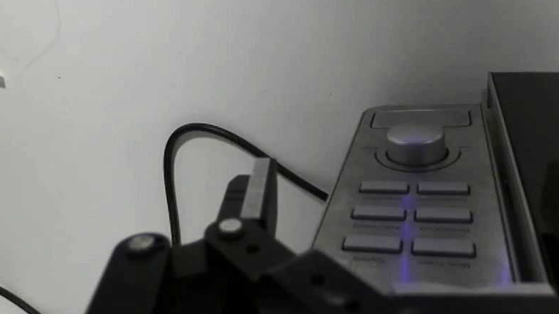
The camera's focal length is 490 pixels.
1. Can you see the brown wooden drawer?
nope
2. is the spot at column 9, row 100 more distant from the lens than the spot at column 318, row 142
yep
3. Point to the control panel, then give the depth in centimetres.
column 483, row 181, 22.3 cm
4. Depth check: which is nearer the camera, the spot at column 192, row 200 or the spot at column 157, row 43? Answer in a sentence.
Weighing the spot at column 192, row 200 against the spot at column 157, row 43 for camera distance, the nearer is the spot at column 157, row 43.
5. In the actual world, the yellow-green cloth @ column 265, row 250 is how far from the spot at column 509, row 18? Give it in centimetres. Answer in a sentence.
I can't answer that: there isn't a yellow-green cloth in the photo.
